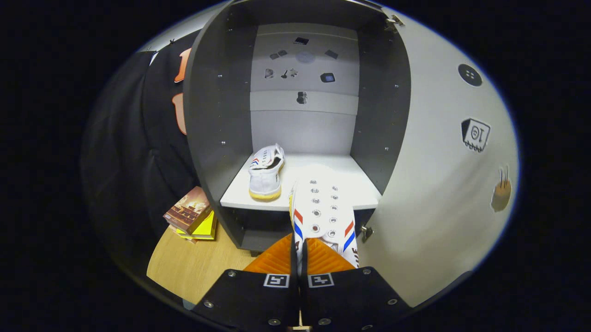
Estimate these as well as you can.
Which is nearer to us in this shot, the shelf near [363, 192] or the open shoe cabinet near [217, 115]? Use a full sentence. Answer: Out of the shelf near [363, 192] and the open shoe cabinet near [217, 115], closest to the camera is the open shoe cabinet.
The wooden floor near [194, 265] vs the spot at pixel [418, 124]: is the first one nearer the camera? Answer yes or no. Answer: no
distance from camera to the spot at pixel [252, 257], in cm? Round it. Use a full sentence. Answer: The spot at pixel [252, 257] lies at roughly 45 cm from the camera.
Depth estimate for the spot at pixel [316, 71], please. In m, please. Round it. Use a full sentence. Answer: The spot at pixel [316, 71] sits 0.37 m from the camera.
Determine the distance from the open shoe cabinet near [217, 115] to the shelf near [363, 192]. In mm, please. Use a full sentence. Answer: The vector from the open shoe cabinet near [217, 115] to the shelf near [363, 192] has a length of 388 mm.
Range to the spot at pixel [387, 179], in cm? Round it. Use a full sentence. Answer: In this image, the depth of the spot at pixel [387, 179] is roughly 30 cm.
